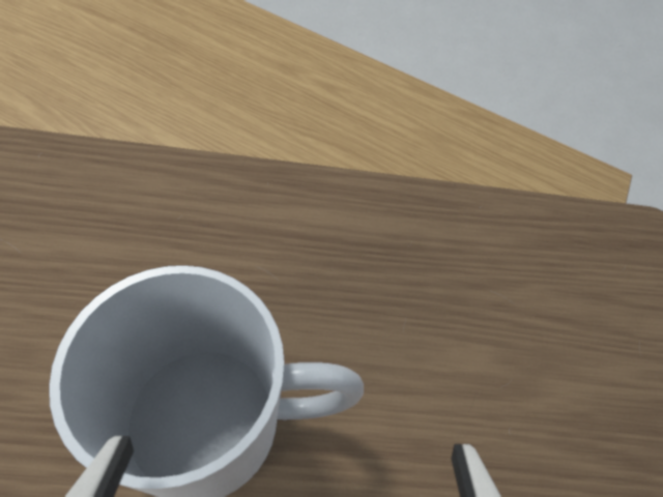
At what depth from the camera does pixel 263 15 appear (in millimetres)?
427

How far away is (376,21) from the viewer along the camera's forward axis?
176.3cm

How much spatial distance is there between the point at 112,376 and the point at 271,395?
87 millimetres

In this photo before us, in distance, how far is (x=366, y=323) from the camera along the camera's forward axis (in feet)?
0.951

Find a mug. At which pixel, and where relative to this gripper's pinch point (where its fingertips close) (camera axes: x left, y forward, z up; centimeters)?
[183, 381], offset (6.8, 12.1, -1.5)

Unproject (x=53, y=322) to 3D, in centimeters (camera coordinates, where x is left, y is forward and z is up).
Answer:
(15.5, 26.7, -4.1)

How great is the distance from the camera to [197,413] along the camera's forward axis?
24.8cm

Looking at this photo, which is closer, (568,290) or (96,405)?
(96,405)

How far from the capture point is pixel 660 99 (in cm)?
174.0

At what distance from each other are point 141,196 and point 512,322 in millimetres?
253

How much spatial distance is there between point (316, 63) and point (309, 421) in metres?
0.289

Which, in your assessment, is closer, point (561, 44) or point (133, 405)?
point (133, 405)

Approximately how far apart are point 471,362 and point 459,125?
0.647 feet

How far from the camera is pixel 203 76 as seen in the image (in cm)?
37.9

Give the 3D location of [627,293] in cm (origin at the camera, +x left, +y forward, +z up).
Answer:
(-20.1, 32.5, -3.1)

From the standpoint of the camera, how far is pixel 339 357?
0.277 meters

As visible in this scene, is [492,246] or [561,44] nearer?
[492,246]

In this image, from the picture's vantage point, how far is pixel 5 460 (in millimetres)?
231
